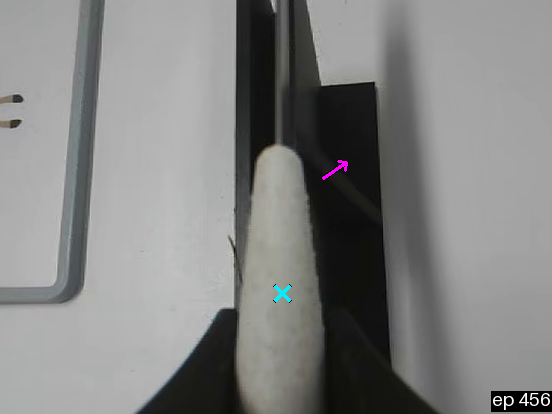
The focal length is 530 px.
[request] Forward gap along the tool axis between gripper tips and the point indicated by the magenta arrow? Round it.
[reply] The along-axis distance from the fingertips to the point indicated by the magenta arrow works out to 18 cm.
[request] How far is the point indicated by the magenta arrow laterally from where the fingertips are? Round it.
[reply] The arm's lateral step to align the jaws with the point indicated by the magenta arrow is 4 cm to the right.
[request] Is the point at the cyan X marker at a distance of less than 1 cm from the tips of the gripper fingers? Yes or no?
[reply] no
